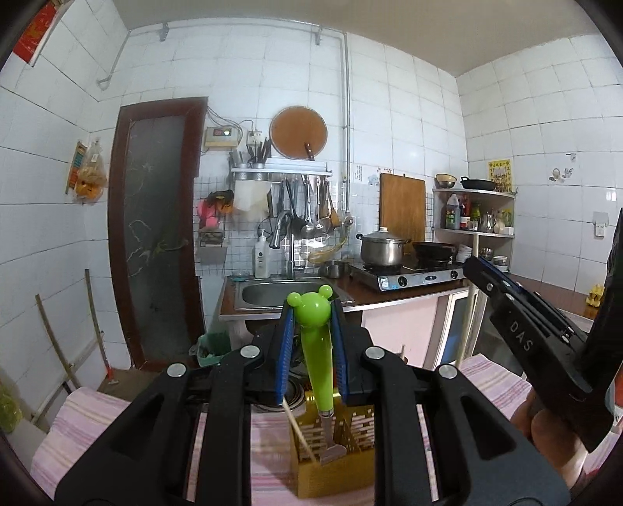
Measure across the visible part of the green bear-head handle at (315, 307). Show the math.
Actual size ~ 1.7 cm
Edges: (294, 312), (330, 304)
Size in the image = sqrt((330 - 294)**2 + (312 - 304)**2) = 37 px
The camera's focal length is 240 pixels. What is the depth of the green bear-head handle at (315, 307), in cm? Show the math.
Depth = focal length * actual size / size in the image = 240 * 1.7 / 37 = 11.0 cm
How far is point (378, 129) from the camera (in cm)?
156.6
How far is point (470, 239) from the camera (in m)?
1.87
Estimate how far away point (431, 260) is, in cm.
136.8
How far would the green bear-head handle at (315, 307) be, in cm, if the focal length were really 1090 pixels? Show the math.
Depth = focal length * actual size / size in the image = 1090 * 1.7 / 37 = 50.1 cm
